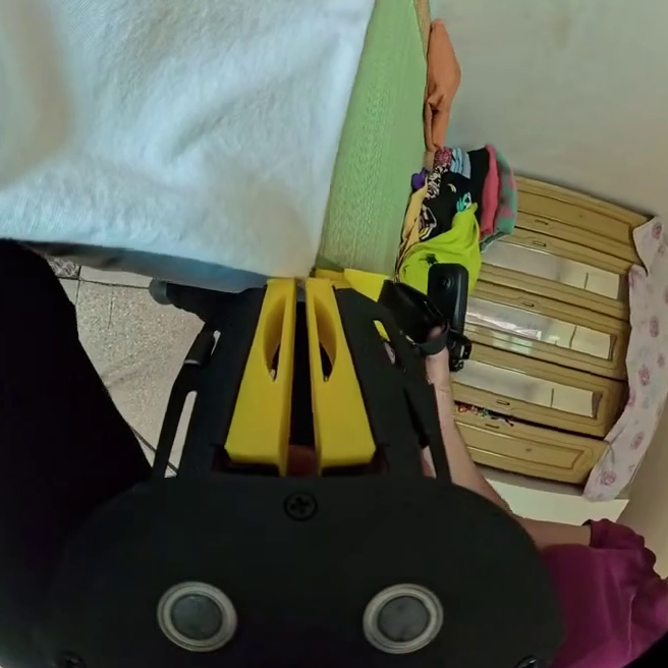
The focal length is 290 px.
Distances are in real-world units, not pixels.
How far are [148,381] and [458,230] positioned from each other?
0.999 m

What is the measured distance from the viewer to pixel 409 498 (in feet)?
0.179

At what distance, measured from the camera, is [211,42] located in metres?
0.071

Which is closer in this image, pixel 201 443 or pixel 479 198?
pixel 201 443

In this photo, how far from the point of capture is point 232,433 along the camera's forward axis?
67mm

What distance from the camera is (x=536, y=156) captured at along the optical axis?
46.76 inches

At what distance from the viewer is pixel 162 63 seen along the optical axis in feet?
0.198

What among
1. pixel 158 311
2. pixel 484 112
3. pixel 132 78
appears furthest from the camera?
pixel 484 112

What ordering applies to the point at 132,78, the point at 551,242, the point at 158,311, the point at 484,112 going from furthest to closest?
the point at 551,242 > the point at 484,112 > the point at 158,311 > the point at 132,78

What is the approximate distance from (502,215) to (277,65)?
137.6 cm

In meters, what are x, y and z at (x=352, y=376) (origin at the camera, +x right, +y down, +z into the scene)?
(0.006, 0.012, 0.084)

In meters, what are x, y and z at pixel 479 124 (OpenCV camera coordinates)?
(0.772, -1.007, 1.101)

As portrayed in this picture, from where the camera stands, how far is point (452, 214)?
771 millimetres

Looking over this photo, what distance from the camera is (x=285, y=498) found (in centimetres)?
5.3

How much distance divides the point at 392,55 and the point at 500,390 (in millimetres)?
1741

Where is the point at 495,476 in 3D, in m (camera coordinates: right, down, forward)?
(1.031, 0.921, 1.578)

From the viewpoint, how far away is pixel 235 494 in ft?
0.171

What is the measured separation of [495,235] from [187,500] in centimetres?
153.2

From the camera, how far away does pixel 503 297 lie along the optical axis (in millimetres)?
1547

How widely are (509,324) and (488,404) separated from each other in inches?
19.00

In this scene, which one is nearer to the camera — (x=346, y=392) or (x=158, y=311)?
(x=346, y=392)

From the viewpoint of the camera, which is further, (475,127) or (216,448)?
(475,127)

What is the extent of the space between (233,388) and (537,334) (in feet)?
6.228
